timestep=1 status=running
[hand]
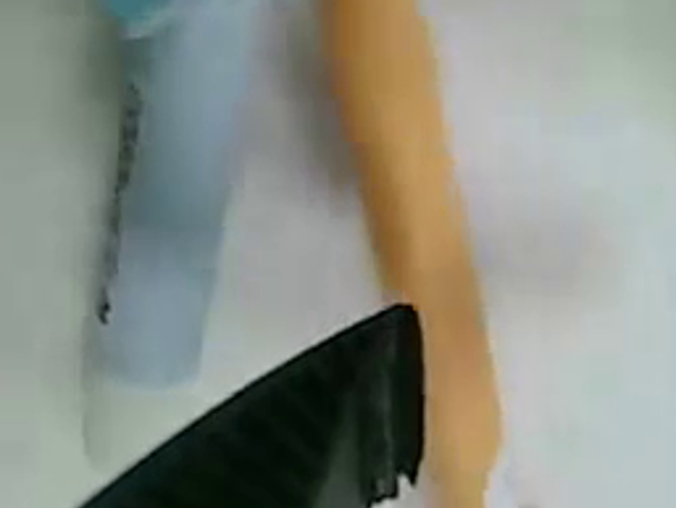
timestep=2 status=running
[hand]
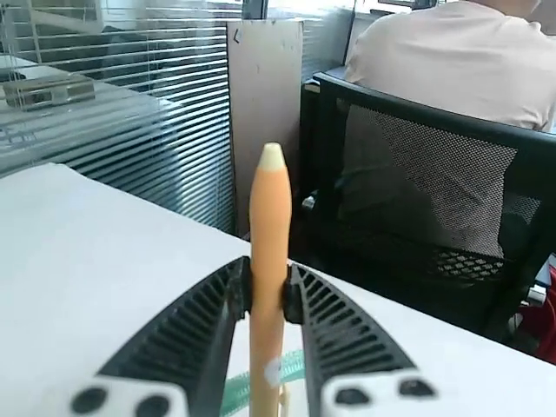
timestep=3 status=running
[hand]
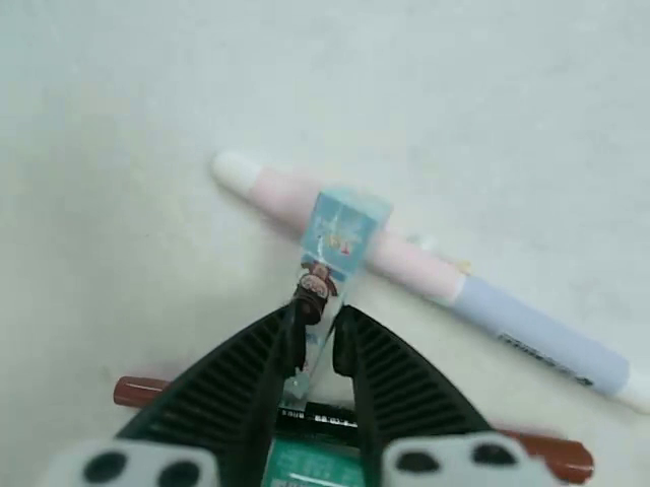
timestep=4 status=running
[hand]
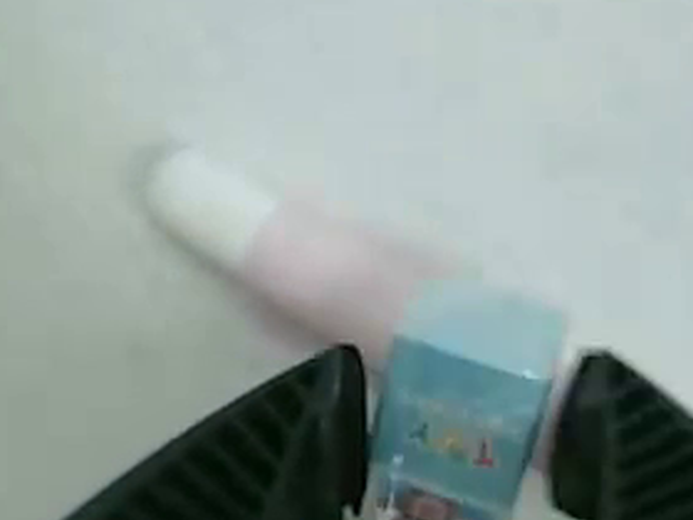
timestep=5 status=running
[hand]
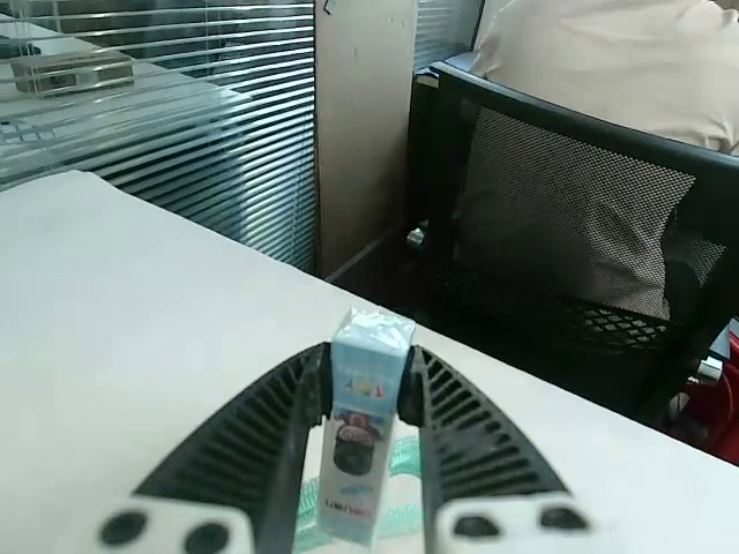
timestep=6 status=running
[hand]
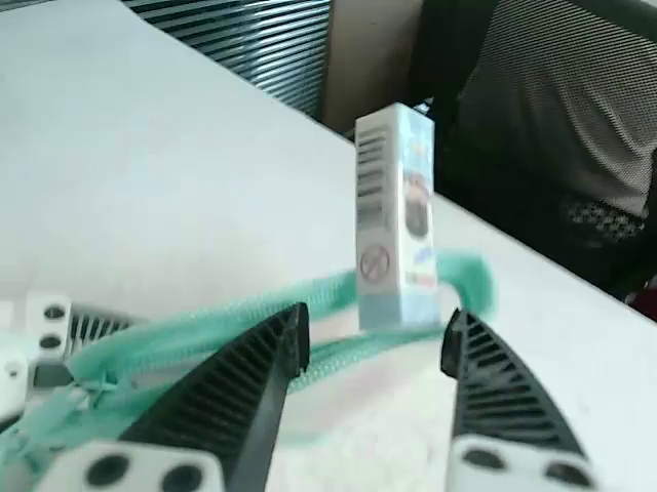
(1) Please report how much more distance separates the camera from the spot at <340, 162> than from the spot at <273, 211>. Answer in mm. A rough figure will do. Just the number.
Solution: 69
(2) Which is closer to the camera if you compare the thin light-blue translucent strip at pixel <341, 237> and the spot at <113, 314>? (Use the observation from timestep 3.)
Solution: thin light-blue translucent strip at pixel <341, 237>
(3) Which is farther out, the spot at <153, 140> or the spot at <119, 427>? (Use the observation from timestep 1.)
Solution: spot at <119, 427>
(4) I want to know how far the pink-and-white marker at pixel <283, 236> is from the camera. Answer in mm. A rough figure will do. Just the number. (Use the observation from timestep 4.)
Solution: 146
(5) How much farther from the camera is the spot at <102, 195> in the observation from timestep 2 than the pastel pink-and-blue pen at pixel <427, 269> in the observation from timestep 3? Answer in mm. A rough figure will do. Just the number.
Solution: 528
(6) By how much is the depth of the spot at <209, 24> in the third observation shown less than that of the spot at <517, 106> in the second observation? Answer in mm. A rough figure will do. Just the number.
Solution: 562
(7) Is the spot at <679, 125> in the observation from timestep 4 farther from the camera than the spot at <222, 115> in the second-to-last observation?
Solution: no
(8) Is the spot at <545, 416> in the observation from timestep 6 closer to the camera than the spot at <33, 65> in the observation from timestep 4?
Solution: yes
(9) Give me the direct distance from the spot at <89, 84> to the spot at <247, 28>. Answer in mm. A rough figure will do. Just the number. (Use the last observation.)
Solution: 662
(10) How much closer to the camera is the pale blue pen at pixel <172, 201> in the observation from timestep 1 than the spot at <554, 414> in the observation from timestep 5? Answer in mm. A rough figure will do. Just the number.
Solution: 333
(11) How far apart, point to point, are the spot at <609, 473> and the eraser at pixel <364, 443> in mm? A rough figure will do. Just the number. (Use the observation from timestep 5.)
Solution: 388
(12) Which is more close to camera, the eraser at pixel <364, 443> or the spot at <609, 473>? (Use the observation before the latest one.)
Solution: eraser at pixel <364, 443>
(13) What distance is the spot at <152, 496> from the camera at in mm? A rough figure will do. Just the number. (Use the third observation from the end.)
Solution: 107
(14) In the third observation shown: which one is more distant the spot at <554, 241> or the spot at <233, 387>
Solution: spot at <554, 241>
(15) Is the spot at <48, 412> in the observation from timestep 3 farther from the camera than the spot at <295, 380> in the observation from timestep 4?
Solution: yes
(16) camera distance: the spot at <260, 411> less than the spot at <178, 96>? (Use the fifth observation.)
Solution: yes
